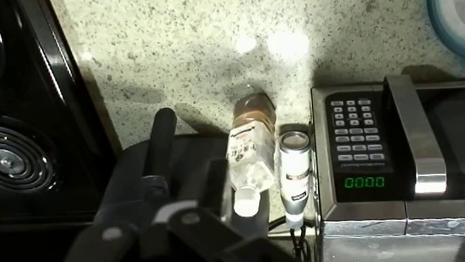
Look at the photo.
The true width of the bottle @ [250, 141] is 6 cm.
Along the camera's viewing axis, the bottle @ [250, 141] is 60 cm out.
